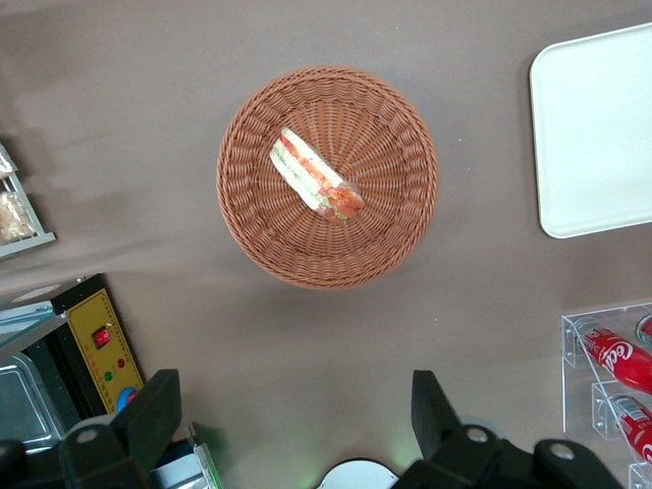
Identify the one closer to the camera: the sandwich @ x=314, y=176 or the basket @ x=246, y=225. The sandwich
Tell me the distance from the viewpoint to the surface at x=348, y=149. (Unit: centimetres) 54.6 centimetres
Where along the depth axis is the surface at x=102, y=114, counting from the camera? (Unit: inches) 21.9 inches
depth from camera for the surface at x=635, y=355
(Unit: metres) 0.518 metres
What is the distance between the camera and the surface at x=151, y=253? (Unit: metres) 0.608 metres
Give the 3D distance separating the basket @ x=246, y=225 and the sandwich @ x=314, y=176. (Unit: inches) 5.5 inches
